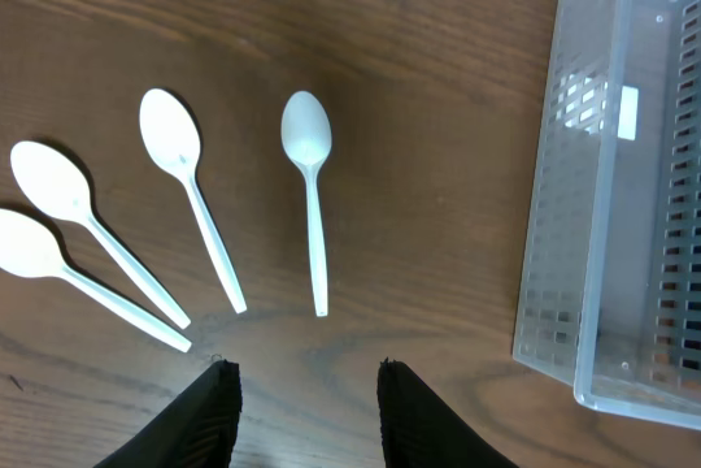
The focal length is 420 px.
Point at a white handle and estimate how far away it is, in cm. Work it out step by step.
Location: (121, 306)
Opposite edges: (63, 272), (188, 347)
Apparent size = sqrt((188 - 63)^2 + (347 - 272)^2) = 146 px
Physical size: about 10.2 cm
Depth = focal length * physical size / apparent size = 420 * 10.2 / 146 = 29.3 cm
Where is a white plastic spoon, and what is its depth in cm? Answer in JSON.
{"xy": [305, 124], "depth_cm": 31.6}
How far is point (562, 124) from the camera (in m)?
0.307
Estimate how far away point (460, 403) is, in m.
0.308
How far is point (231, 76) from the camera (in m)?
0.320
